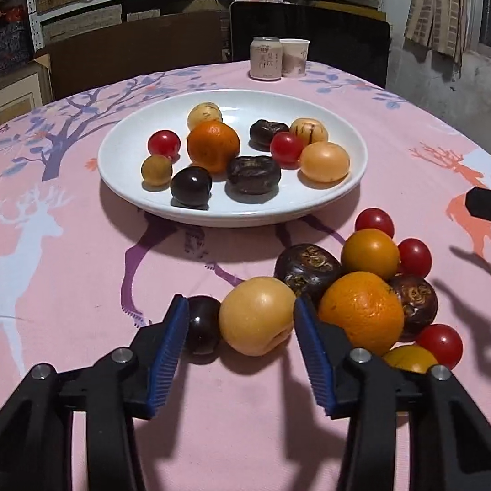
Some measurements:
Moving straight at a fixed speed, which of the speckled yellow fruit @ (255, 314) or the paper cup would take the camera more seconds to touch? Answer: The paper cup.
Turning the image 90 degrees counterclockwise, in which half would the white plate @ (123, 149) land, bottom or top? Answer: Bottom.
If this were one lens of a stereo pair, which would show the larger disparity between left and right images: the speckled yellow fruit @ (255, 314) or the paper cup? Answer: The speckled yellow fruit.
